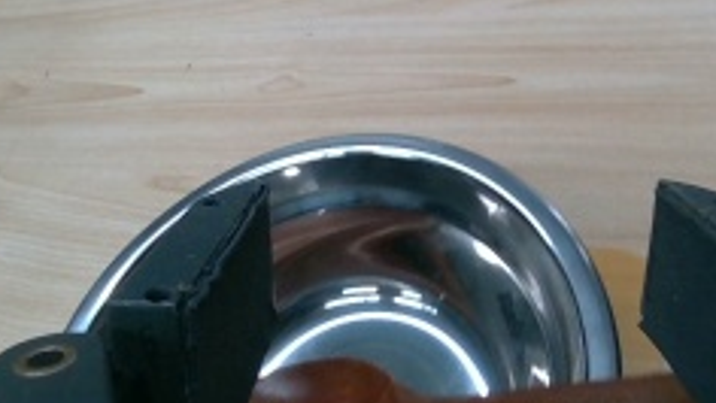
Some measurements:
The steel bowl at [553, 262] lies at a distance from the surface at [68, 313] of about 7 inches.
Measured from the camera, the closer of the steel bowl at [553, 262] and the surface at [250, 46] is the steel bowl at [553, 262].
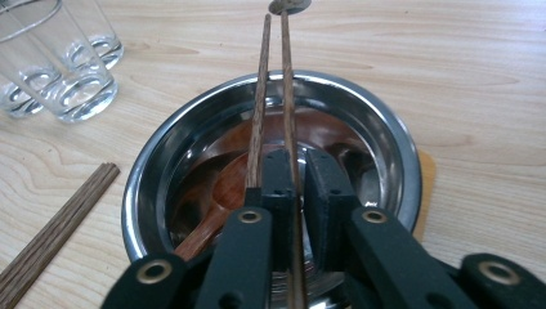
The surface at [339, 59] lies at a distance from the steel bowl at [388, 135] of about 5 inches.
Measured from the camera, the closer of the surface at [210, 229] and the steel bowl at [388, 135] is the surface at [210, 229].
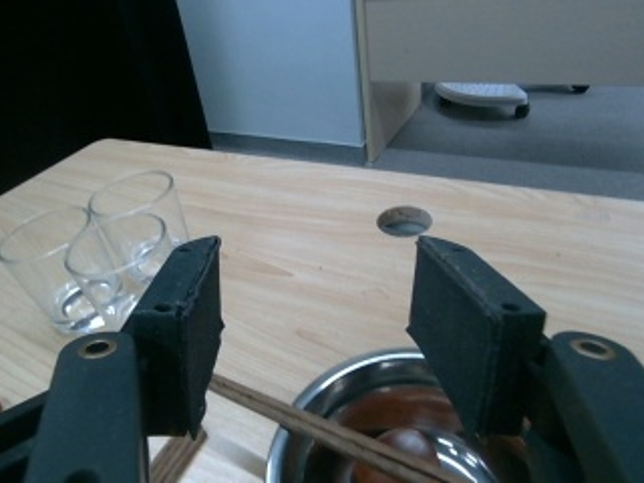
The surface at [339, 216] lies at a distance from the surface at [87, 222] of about 9 inches.
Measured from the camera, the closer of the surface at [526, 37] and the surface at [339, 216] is the surface at [339, 216].
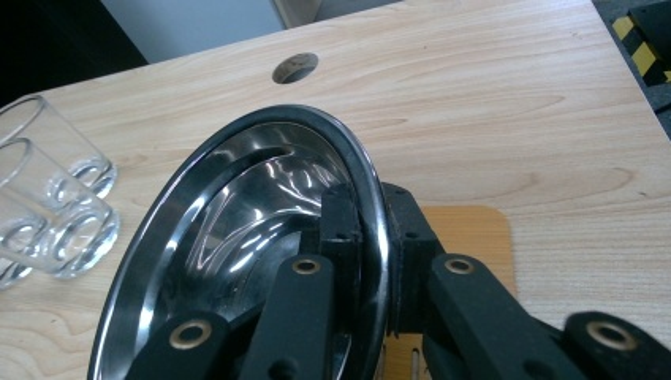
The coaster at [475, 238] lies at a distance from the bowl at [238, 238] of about 5 inches.
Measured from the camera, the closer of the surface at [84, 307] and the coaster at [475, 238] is the coaster at [475, 238].
